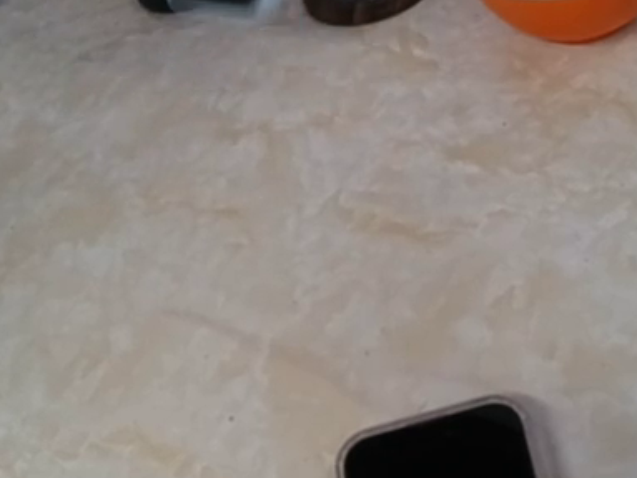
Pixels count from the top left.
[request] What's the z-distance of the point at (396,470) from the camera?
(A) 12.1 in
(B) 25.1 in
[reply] (A) 12.1 in
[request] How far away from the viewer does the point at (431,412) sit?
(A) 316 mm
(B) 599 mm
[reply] (A) 316 mm
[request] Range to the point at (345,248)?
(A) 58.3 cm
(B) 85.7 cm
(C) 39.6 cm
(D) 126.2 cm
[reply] (C) 39.6 cm
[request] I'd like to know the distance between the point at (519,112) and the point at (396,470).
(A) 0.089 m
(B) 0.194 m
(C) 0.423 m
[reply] (B) 0.194 m
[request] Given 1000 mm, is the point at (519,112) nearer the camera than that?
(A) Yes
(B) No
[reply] (A) Yes
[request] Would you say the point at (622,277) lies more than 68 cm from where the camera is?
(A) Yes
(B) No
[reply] (B) No
